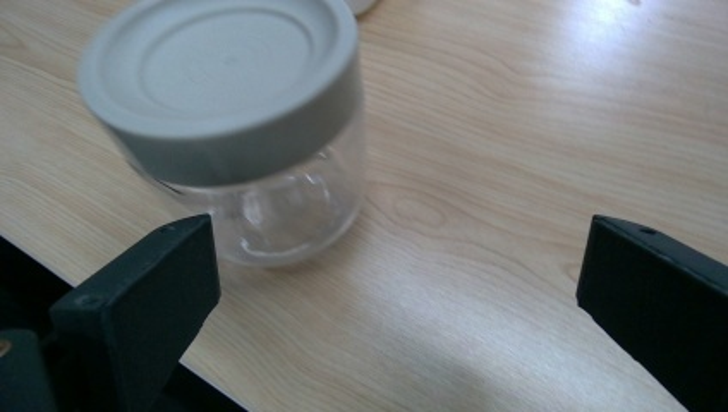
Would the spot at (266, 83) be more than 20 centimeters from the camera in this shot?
No

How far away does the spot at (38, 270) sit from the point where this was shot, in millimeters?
165 millimeters

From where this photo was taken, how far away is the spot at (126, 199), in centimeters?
18.3 centimeters

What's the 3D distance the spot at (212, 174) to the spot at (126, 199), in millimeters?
119 millimeters

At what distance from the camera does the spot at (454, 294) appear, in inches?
6.0 inches

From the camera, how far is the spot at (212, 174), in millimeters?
95 millimeters

